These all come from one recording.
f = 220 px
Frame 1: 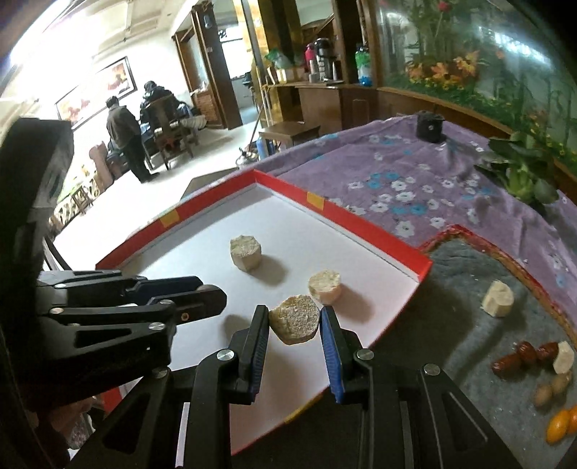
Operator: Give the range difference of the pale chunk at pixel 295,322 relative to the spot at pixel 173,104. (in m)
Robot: -1.99
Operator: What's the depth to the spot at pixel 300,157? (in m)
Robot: 0.35
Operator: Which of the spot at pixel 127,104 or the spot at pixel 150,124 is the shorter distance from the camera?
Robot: spot at pixel 150,124
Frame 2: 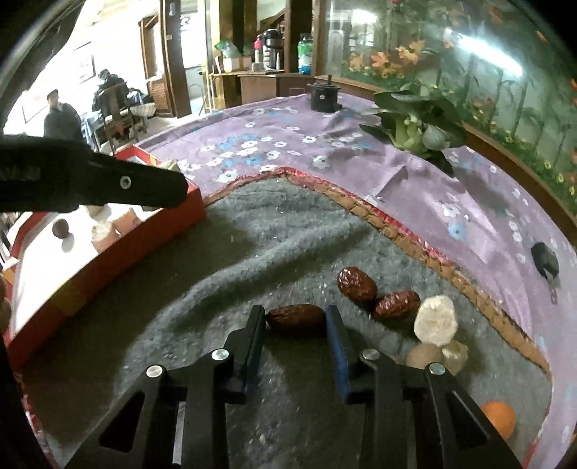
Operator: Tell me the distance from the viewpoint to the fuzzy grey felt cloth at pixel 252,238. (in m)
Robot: 0.17
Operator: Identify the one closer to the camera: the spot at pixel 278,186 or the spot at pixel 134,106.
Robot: spot at pixel 278,186
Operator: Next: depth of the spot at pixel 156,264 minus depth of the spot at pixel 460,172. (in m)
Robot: -0.13
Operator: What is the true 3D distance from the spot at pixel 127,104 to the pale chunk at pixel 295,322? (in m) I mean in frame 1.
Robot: 4.95
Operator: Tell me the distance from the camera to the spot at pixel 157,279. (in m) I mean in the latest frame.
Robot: 0.14
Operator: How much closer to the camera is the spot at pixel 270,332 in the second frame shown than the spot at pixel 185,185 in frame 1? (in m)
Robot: 1.96
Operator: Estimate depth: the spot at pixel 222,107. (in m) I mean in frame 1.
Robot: 2.92
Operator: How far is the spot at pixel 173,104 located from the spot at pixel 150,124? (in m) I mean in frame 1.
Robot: 0.40
